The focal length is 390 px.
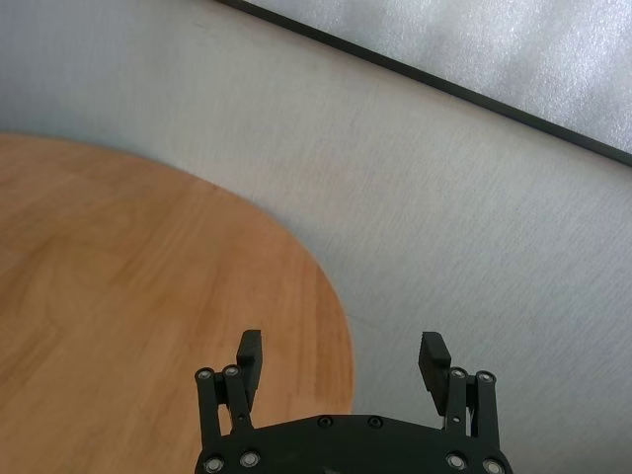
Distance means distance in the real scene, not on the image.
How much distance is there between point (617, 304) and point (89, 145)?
2.524 ft

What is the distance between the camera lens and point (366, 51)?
445 millimetres

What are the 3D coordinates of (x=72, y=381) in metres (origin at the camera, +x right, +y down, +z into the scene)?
(-0.165, 0.097, 0.262)

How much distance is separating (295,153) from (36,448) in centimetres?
42.5

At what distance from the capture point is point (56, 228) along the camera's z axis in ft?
1.28

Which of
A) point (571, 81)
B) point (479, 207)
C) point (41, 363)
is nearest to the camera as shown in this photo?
point (41, 363)

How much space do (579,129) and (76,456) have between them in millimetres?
536

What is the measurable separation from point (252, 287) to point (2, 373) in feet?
0.71

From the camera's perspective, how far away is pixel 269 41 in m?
0.50

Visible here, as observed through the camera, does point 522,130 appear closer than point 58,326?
No

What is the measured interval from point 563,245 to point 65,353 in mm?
553

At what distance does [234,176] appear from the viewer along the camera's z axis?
585mm

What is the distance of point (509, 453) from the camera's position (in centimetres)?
65.5

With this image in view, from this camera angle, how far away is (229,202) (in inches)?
22.08

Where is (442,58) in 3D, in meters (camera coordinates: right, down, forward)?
(0.142, -0.202, 0.434)

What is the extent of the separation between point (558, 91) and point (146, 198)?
0.50 m

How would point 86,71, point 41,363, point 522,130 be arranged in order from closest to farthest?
point 41,363
point 522,130
point 86,71

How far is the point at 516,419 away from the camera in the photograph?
62.3 cm

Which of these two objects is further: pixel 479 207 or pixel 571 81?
pixel 479 207

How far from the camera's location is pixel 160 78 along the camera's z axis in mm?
553

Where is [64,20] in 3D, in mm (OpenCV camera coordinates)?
(-362, -315, 555)

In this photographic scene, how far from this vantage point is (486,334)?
22.78 inches

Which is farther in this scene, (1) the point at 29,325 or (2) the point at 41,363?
(1) the point at 29,325
